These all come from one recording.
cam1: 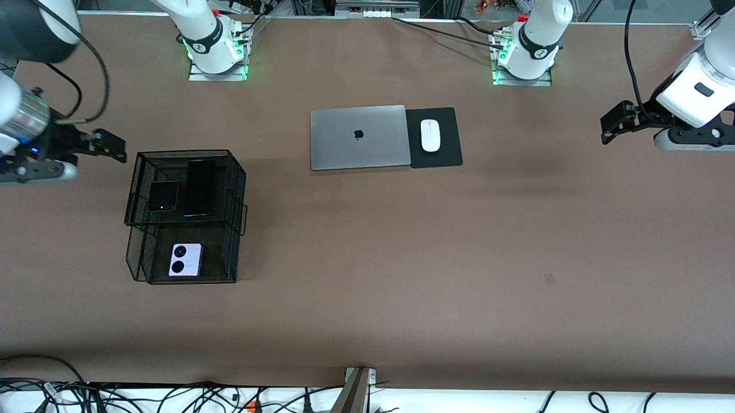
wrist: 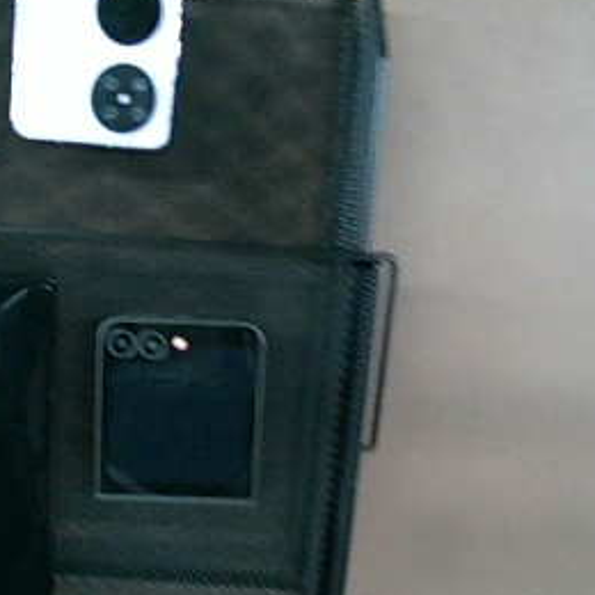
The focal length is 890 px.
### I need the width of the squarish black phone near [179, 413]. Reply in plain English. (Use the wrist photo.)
Around 0.07 m across.

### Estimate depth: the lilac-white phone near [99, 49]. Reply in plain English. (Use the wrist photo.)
The lilac-white phone near [99, 49] sits about 0.41 m away.

